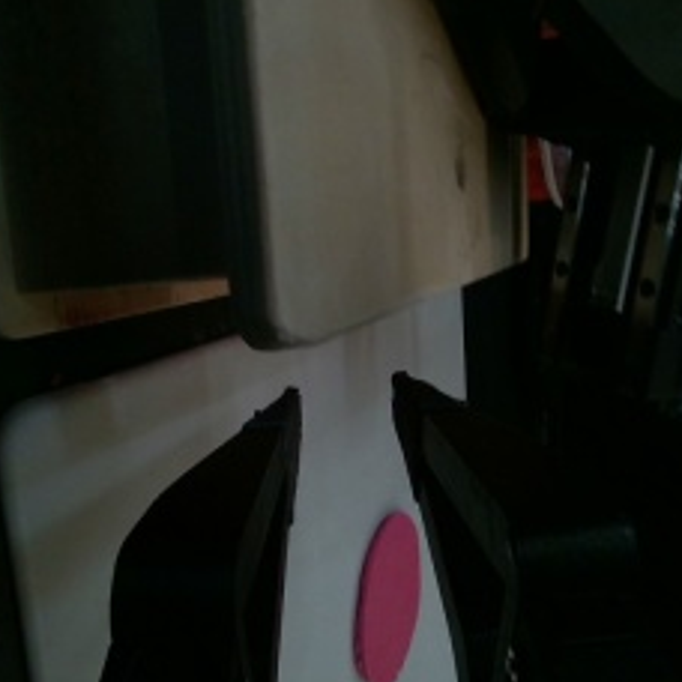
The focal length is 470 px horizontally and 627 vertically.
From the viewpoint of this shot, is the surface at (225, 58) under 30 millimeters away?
no
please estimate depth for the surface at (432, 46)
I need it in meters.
Close to 0.111 meters.
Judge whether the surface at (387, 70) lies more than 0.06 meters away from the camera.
yes
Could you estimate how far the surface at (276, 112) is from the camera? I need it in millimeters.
That's 67 millimeters.
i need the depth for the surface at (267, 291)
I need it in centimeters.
Depth: 6.8 centimeters.
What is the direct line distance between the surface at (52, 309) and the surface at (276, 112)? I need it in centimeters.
I get 10.2 centimeters.
